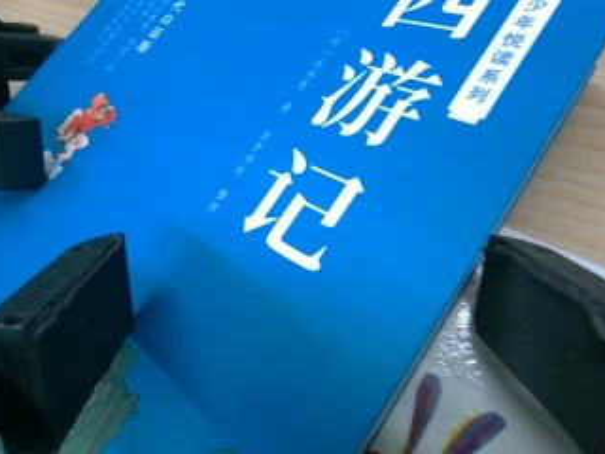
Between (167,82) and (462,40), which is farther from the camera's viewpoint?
(167,82)

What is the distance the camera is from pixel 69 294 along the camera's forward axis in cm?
6.0

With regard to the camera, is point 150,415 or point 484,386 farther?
point 484,386

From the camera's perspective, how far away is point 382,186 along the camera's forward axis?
0.089 metres

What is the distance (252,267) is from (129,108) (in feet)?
0.238

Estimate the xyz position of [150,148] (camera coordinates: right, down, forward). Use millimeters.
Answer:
(-44, -22, 114)

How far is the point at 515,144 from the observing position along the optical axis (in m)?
0.079

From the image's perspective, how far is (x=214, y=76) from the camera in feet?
0.390

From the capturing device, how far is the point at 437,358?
0.342 feet

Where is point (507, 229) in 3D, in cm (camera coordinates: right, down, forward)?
(4.9, 0.1, 10.2)

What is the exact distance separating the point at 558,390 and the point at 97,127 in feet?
0.438

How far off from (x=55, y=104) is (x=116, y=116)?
0.106 ft

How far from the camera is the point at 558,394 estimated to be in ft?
0.239

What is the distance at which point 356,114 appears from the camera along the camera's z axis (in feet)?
0.325

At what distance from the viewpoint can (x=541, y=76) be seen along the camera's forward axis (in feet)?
0.291

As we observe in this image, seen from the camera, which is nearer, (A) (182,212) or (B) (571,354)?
(B) (571,354)
